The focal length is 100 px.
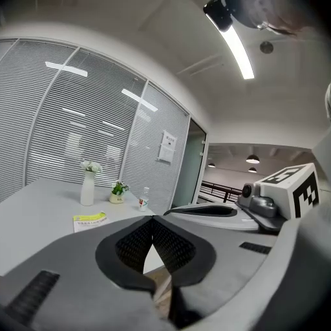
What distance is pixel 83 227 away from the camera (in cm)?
30.0

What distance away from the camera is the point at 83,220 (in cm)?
34.7

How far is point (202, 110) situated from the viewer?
7.669 feet

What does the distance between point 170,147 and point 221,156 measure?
3405 millimetres

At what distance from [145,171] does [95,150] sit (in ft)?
2.412

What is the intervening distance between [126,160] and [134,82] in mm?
1140

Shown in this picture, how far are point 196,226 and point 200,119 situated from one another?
266.7 cm

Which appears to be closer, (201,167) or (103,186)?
(103,186)

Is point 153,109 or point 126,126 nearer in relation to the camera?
point 126,126

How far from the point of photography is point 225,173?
405.6 cm

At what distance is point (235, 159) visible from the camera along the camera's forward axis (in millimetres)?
3688

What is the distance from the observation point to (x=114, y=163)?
108.9 cm

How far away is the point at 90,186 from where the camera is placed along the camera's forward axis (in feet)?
1.715

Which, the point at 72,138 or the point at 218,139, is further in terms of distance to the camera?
the point at 218,139

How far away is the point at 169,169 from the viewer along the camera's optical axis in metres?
1.754

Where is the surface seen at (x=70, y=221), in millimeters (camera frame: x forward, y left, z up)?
(299, 454, -279)

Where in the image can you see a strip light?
[236,47]

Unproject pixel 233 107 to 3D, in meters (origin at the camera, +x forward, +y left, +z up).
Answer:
(2.294, -1.960, 1.621)
